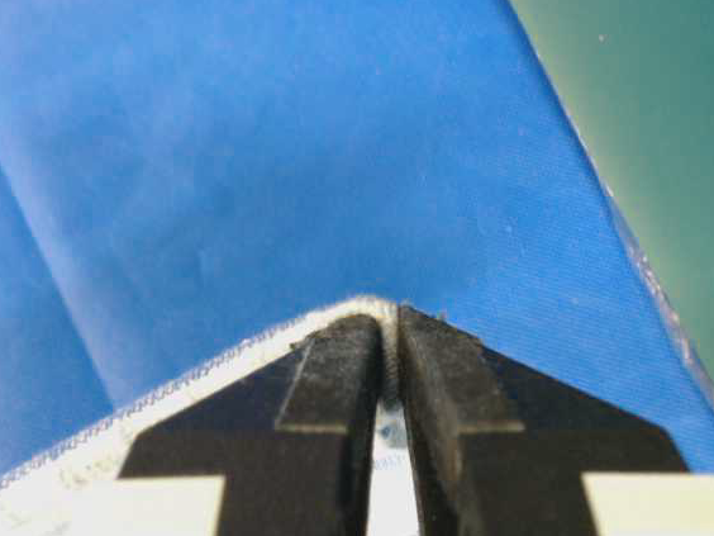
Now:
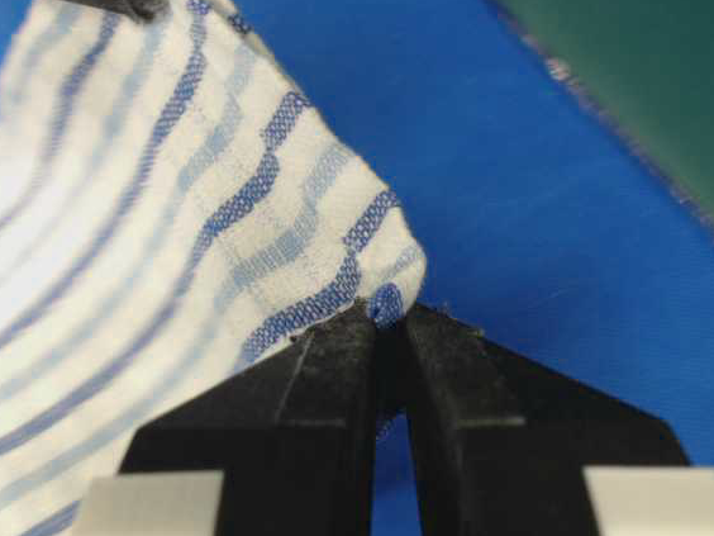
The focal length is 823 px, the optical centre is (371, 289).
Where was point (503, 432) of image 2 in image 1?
on the gripper
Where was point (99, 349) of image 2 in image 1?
out of view
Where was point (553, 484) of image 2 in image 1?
on the gripper
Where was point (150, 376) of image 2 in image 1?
out of view
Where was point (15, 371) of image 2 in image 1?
out of view
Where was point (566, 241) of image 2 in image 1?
hidden
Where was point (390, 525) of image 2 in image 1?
out of view
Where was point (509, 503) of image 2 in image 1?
on the gripper
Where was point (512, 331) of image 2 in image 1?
out of view
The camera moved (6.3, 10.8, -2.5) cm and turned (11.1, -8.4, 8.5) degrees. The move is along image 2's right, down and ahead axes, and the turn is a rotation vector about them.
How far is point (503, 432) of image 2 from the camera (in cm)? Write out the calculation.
Match in image 1: it moves with the camera, so can't triangulate
Depth by eye ~ 8.4 cm
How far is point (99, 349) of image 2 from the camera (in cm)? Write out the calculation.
Match in image 1: out of view, so can't triangulate
Depth by eye ~ 21.9 cm
